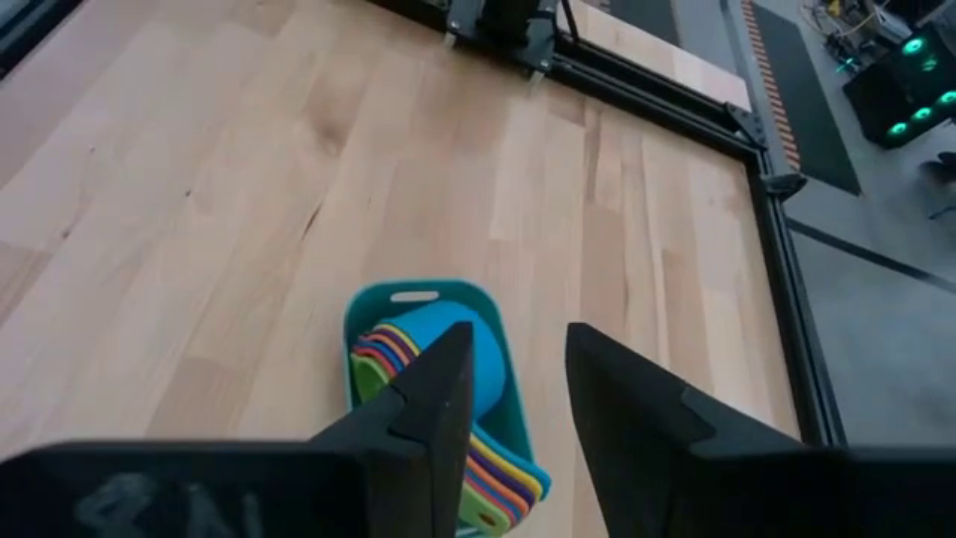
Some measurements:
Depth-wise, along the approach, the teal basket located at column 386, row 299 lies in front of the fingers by 0.196 metres.
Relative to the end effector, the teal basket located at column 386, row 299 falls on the left.
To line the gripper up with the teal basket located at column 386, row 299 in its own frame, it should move 0.072 metres to the left and 0.077 metres down.
